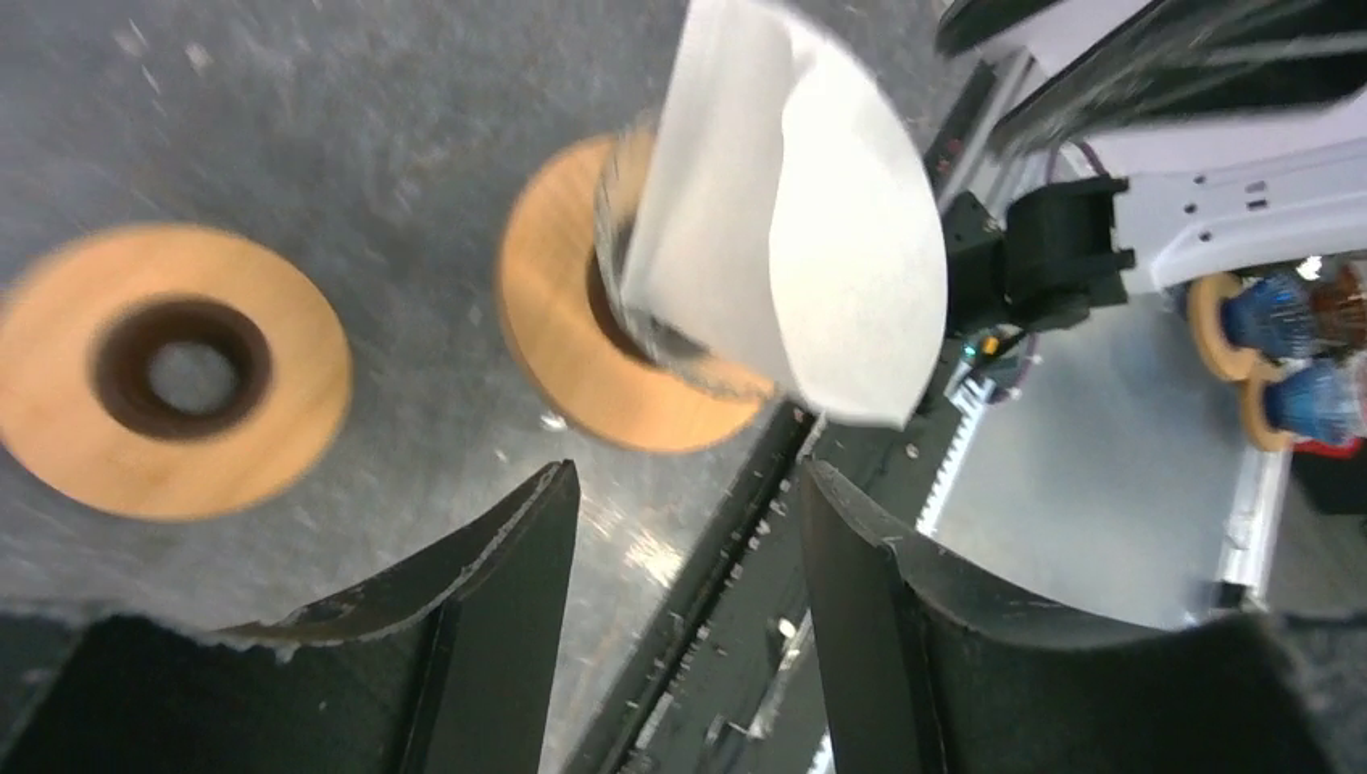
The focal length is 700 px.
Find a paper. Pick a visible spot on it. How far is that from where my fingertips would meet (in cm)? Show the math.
Where the fingertips would meet: at (686, 476), depth ≈ 14.9 cm
Paper: at (785, 253), depth ≈ 16.4 cm
Ahead = object depth - fingertip depth = 16.4 - 14.9 = 1.5 cm
Right of the fingertips ≈ 2.3 cm
Down from the fingertips ≈ -5.0 cm
Straight-line distance = √(ahead² + right² + down²) = √(1.5² + 2.3² + (-5.0)²) = 5.7 cm
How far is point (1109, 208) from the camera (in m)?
0.42
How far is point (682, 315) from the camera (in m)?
0.21
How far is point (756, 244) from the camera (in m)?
0.17
